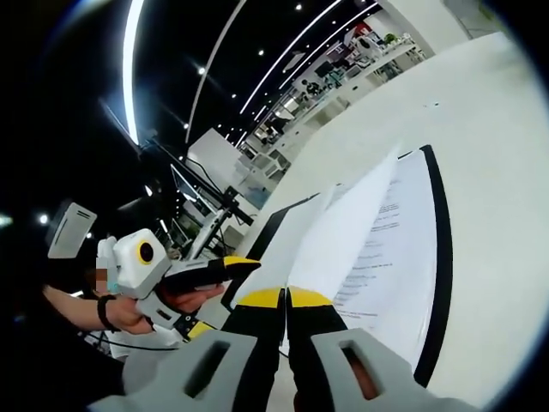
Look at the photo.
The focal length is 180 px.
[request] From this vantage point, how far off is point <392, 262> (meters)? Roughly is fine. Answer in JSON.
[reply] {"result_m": 0.15}
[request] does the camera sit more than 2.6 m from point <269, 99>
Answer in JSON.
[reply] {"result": true}
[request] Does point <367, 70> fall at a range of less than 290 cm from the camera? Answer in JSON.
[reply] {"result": true}
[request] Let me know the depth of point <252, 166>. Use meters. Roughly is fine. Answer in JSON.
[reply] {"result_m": 3.69}
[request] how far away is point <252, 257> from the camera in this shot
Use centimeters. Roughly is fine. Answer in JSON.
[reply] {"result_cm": 47}
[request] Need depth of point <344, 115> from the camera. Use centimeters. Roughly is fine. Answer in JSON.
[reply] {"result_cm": 79}
